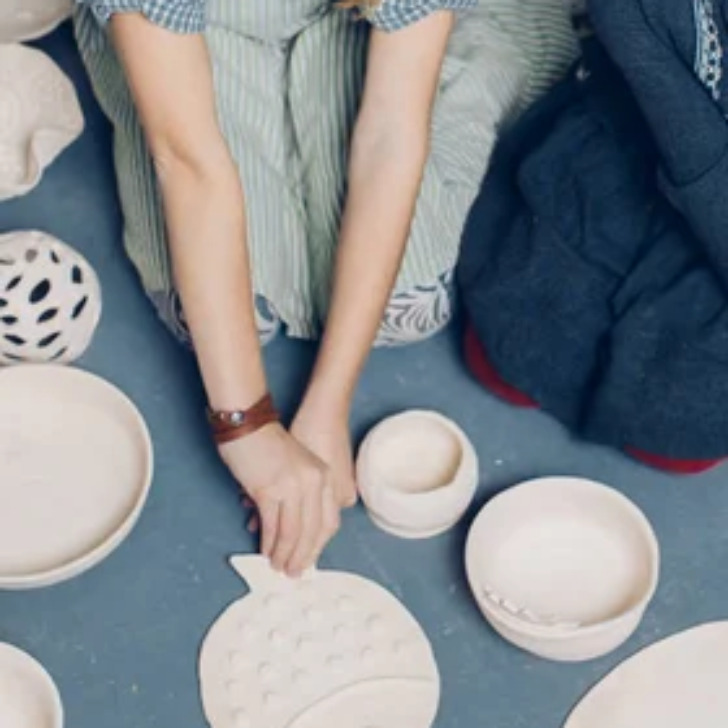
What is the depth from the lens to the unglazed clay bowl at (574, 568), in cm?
159.6
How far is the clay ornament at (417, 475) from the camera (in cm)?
162.2
